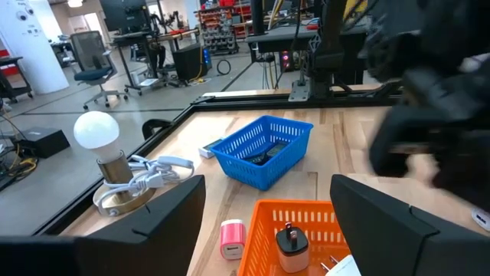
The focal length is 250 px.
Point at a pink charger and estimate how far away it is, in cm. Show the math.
Location: (233, 232)
Opposite edges: (233, 219), (233, 259)
Size in pixels = 259 - 219 = 40 px
Real size: about 4.3 cm
Depth = focal length * real size / size in pixels = 250 * 4.3 / 40 = 26.9 cm
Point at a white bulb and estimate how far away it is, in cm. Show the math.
Location: (96, 129)
Opposite edges: (79, 117), (119, 149)
Size in pixels = sqrt((119 - 79)^2 + (149 - 117)^2) = 51 px
Real size: about 7.0 cm
Depth = focal length * real size / size in pixels = 250 * 7.0 / 51 = 34.3 cm
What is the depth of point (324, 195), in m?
0.36
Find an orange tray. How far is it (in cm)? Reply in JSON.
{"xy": [310, 215], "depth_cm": 26.7}
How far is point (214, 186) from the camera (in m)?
0.41
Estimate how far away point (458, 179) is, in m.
0.17
